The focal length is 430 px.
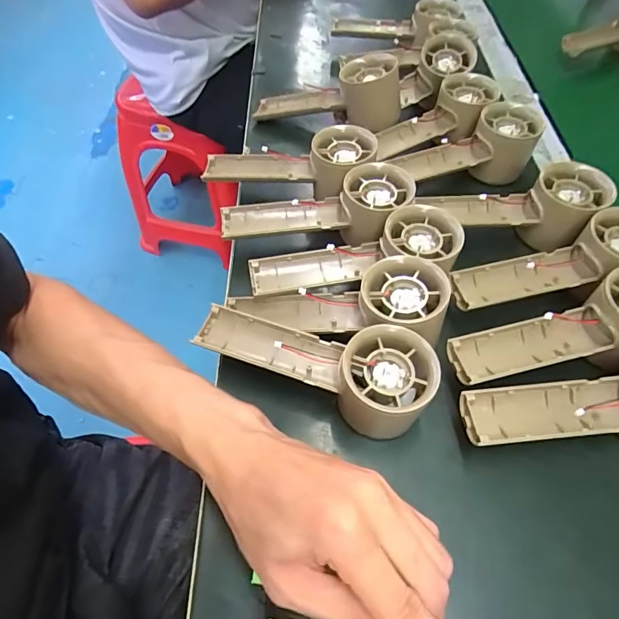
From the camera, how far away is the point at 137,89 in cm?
100.4

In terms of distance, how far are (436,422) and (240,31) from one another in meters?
0.90

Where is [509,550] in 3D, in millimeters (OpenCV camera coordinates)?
(114, 137, 250)

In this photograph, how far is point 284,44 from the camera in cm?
59.4

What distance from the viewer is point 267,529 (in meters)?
0.19

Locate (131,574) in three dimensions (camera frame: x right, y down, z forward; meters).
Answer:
(-0.151, 0.224, 0.364)

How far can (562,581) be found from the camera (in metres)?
0.24

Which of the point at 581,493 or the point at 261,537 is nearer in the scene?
the point at 261,537

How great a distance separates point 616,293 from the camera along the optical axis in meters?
0.30

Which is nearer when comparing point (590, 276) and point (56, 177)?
point (590, 276)

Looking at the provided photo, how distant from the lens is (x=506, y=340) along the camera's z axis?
30.2cm

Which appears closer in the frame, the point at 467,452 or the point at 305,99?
the point at 467,452

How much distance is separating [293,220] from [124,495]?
0.29 meters

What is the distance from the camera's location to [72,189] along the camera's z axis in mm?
1767

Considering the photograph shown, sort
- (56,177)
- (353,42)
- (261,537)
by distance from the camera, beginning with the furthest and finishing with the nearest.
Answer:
(56,177) > (353,42) > (261,537)

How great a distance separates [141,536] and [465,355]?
32.0cm

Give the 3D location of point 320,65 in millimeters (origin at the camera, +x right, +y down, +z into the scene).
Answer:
(14, -325, 569)

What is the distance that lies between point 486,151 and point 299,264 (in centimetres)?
21.2

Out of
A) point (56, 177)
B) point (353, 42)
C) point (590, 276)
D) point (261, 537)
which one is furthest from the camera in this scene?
point (56, 177)

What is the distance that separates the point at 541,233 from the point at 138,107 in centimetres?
99.1

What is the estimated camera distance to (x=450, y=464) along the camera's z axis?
276 mm

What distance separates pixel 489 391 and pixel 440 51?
381 mm

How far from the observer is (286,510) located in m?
0.19
